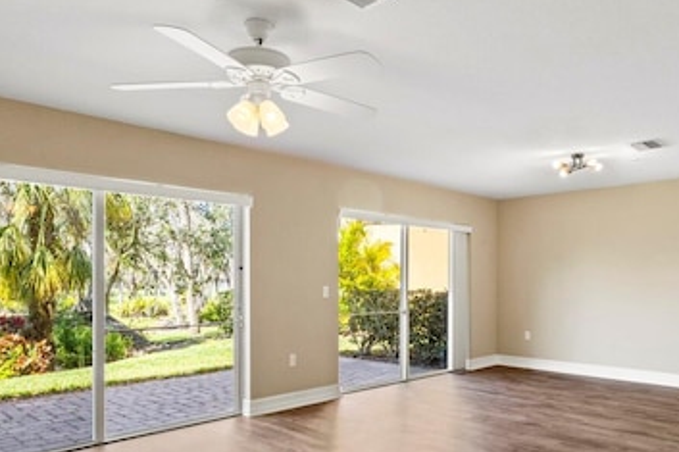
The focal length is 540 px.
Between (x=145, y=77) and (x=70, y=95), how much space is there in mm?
745

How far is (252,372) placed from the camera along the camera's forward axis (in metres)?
5.29

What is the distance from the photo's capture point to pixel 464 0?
2581mm

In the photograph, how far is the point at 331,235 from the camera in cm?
614

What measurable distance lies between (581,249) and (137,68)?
6142mm

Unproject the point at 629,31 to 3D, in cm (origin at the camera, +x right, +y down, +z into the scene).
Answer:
(150, -99, 279)

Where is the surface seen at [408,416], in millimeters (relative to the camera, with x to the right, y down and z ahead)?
(683, 1868, 5100)

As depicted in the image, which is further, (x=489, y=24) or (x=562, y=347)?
(x=562, y=347)

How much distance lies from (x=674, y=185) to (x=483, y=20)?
5.17 meters

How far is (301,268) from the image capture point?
19.1ft

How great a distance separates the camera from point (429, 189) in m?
7.41

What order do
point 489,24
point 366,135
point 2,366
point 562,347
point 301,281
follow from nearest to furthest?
point 489,24
point 2,366
point 366,135
point 301,281
point 562,347

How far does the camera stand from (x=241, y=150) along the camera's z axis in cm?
548

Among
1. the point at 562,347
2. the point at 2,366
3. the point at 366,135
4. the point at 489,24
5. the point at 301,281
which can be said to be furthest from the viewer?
the point at 562,347

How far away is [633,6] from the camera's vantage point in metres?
2.54

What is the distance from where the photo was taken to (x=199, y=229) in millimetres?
5272

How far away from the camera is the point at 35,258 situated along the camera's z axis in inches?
171

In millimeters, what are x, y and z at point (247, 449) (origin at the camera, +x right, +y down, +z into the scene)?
(-711, 1755, 4168)

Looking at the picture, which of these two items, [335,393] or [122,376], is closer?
[122,376]

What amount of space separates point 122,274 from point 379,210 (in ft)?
10.2

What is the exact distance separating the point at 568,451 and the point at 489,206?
16.0 feet

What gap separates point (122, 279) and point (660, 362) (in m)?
6.26

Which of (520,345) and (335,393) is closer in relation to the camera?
(335,393)
